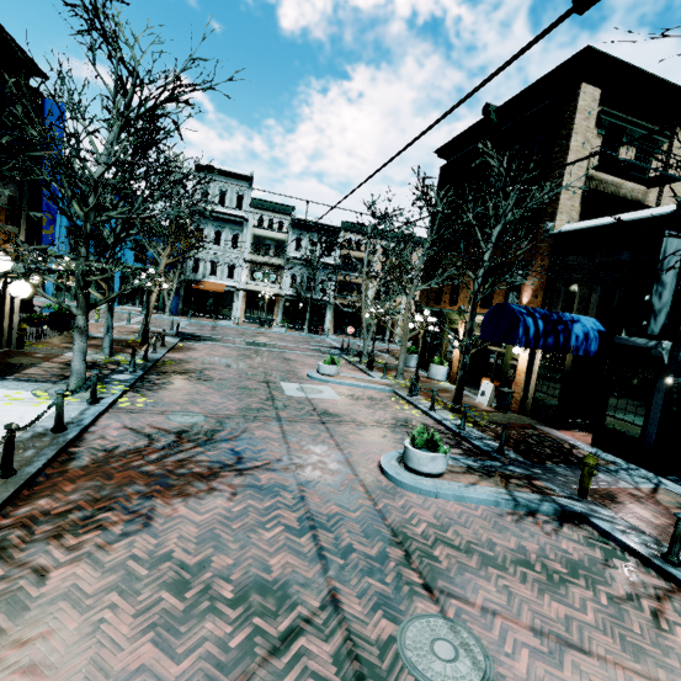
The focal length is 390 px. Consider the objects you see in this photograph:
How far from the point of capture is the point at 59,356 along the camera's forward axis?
14.9 meters

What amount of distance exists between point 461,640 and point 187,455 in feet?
19.9

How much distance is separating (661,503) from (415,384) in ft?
29.8

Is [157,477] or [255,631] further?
[157,477]

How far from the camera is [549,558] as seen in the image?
630 cm

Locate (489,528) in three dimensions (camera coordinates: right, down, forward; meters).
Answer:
(2.69, 3.38, 6.97)

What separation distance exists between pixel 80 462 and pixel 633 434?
14.3m

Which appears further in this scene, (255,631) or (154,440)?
(154,440)

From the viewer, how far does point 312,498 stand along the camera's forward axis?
7245 mm

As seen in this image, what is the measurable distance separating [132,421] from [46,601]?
581cm

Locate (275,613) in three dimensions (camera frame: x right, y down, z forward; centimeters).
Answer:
(-73, 311, 453)

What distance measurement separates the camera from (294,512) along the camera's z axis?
6681mm

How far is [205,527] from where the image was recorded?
19.6ft

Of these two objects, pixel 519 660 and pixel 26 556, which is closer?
pixel 519 660

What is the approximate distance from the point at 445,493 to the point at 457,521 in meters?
0.80

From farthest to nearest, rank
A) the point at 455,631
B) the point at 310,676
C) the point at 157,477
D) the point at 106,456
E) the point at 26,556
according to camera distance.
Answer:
the point at 106,456 > the point at 157,477 > the point at 26,556 > the point at 455,631 > the point at 310,676

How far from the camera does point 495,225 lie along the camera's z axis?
1509 cm

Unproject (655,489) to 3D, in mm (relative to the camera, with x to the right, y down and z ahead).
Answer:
(8026, 3792, 9686)

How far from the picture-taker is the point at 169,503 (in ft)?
21.3

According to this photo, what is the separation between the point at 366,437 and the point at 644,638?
6947 millimetres

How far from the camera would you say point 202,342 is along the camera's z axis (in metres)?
23.7

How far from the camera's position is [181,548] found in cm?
544

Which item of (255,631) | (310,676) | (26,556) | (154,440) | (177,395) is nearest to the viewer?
(310,676)
